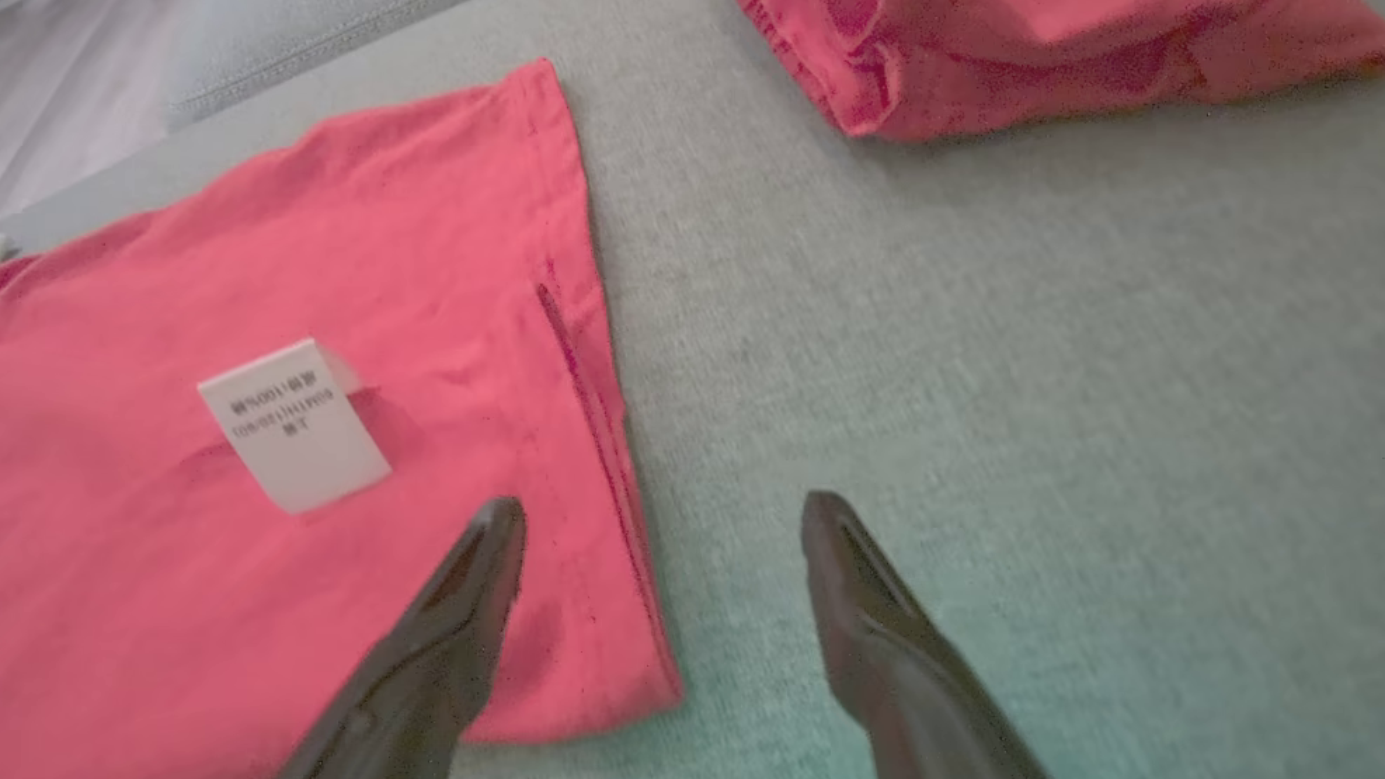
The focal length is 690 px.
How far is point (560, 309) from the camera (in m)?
0.175
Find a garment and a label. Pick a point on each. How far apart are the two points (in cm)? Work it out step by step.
Garment: at (104, 459), depth ~ 19.3 cm
Label: at (293, 424), depth ~ 14.8 cm
Gap in the image plane ~ 7.9 cm
Depth gap = 19.3 - 14.8 = 4.5 cm
Total distance = sqrt(gap in the image plane**2 + depth gap**2) = sqrt(7.9**2 + 4.5**2) = 9.1 cm
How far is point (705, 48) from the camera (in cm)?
23.5
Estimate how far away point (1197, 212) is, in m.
0.156
